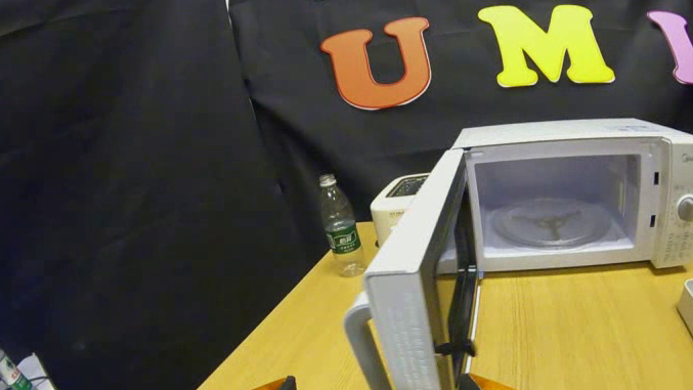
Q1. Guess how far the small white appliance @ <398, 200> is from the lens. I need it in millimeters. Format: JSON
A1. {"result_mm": 513}

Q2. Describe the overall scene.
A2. A white microwave with its door swung open sits on a light wooden table, with a clear plastic bottle and another white appliance behind the door. A black cloth hangs behind the table, decorated with large colourful letters. Part of another bottle shows in the lower left corner.

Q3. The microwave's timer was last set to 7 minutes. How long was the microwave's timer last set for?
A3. 7 minutes

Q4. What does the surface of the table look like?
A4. It has a light yellowish-brown wood-grain look.

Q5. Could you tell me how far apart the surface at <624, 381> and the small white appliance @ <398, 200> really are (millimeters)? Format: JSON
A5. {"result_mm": 430}

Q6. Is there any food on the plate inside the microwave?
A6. No, it's empty.

